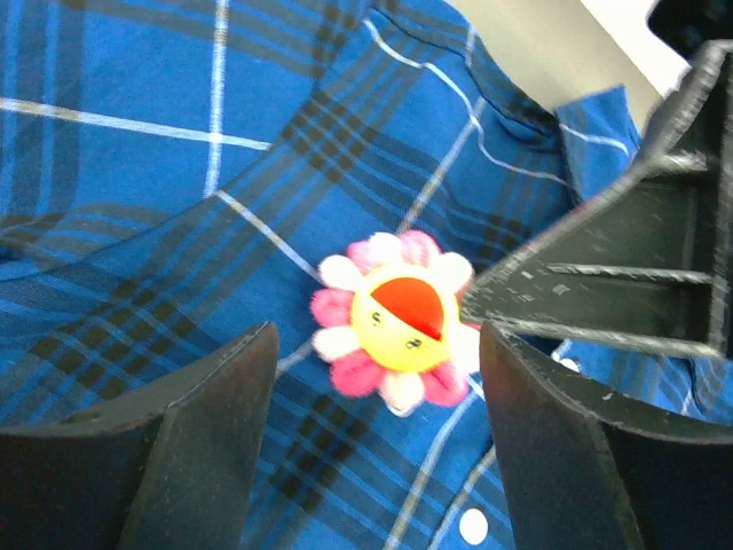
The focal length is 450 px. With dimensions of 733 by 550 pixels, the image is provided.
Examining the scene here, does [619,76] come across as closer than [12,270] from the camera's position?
No

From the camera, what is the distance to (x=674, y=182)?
0.486 feet

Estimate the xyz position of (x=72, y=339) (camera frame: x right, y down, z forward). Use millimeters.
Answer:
(-102, 22, 150)

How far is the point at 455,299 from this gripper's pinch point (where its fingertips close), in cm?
3.8

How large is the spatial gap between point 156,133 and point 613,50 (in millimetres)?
326

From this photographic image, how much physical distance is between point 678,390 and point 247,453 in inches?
9.91

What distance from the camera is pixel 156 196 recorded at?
157 mm

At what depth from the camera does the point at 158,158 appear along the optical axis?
0.161 m

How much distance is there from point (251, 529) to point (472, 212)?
16.8 cm

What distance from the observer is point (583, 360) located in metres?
0.227

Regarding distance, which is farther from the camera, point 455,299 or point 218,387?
point 455,299

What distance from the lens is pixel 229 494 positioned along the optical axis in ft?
0.346

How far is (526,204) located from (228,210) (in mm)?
151

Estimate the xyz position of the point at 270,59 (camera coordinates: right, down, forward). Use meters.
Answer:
(-0.043, -0.091, 0.187)

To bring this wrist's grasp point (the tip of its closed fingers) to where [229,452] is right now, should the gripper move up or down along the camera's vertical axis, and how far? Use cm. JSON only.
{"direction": "down", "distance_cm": 2.3}

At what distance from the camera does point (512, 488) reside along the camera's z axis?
11.2 centimetres

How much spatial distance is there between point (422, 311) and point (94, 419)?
4.48 inches

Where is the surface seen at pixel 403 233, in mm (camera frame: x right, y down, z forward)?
(15, -20, 208)

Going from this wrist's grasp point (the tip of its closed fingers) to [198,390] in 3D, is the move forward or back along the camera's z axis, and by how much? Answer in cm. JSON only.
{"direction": "back", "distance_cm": 6.0}

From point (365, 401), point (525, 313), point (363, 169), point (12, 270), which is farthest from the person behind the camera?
point (363, 169)

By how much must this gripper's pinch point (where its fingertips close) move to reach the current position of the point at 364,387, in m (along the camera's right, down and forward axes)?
(-0.004, 0.022, 0.014)

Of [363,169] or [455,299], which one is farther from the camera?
[363,169]

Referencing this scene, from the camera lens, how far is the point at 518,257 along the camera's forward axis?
0.158 m

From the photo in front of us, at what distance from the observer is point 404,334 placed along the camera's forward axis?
0.531 ft

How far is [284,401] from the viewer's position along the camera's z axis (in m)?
0.169

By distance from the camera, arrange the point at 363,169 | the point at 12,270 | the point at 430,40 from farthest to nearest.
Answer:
the point at 430,40 > the point at 363,169 > the point at 12,270

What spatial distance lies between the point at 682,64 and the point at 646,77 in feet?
0.084
